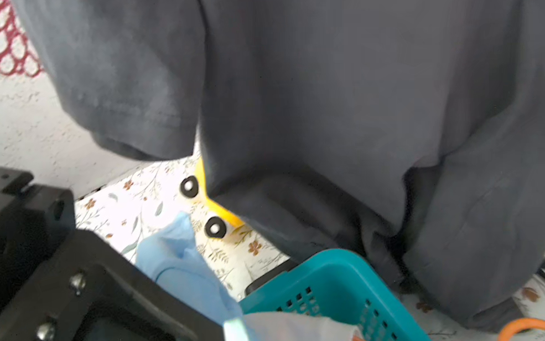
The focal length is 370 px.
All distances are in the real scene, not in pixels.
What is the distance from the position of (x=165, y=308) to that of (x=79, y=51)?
112mm

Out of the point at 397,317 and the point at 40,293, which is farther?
the point at 397,317

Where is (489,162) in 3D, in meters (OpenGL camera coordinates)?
(0.198, 0.007, -0.340)

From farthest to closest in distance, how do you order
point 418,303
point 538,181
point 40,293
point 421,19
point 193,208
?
point 193,208 → point 418,303 → point 538,181 → point 421,19 → point 40,293

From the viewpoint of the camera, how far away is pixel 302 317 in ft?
0.997

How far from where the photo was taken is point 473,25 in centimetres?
25.1

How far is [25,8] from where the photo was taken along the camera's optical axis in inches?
6.28

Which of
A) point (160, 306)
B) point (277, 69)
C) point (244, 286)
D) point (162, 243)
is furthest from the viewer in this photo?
point (244, 286)

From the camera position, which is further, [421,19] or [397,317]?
[397,317]

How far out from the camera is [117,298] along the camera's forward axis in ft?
0.472

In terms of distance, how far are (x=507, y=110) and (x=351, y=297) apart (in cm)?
20.0

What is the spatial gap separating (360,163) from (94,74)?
0.220 metres

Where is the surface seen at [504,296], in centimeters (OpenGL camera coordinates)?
(21.9, -11.0, -35.7)

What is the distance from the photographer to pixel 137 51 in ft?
0.553

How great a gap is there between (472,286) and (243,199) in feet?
0.752

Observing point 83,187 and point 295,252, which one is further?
point 83,187

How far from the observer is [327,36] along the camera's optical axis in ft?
0.776

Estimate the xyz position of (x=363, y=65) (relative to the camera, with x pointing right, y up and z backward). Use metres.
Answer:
(0.060, 0.065, -0.245)

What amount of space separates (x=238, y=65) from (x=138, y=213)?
1.308 feet

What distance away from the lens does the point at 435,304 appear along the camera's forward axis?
38.8 cm

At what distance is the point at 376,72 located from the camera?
9.69 inches

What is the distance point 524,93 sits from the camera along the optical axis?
0.293 metres

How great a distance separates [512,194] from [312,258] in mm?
191
